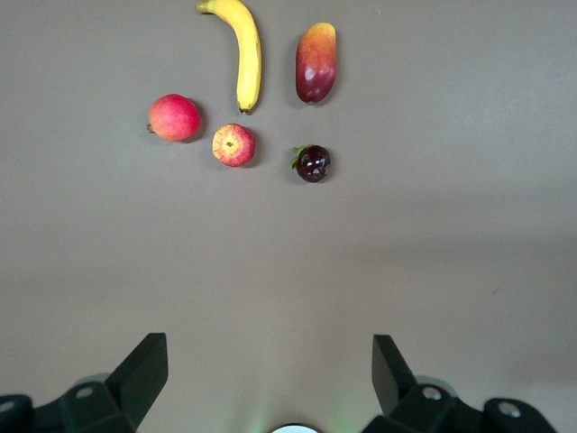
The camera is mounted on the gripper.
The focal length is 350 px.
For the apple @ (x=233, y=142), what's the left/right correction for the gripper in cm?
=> Roughly 8.3 cm left for the apple @ (x=233, y=142).
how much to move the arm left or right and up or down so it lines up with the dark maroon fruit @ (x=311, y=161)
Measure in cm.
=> It needs 4.2 cm right and 12.1 cm up.
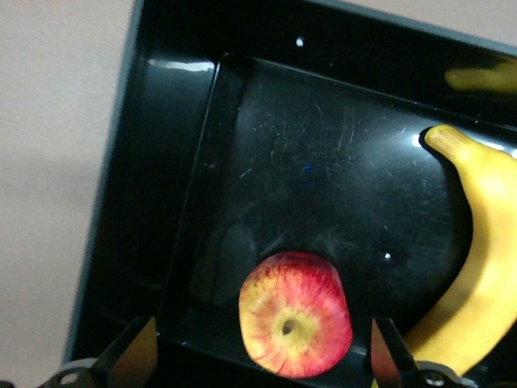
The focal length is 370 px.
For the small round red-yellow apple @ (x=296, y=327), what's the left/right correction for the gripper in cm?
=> Roughly 1.5 cm right for the small round red-yellow apple @ (x=296, y=327).
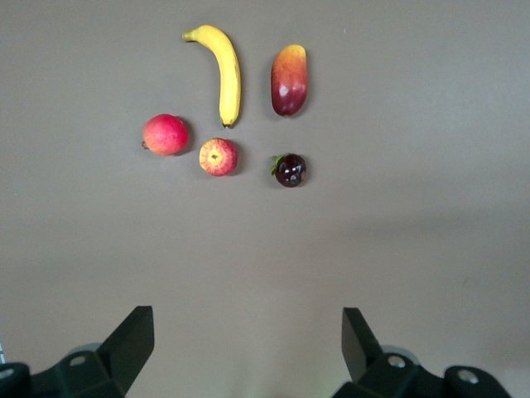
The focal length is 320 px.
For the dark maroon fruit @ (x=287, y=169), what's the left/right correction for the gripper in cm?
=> Roughly 4.5 cm right for the dark maroon fruit @ (x=287, y=169).
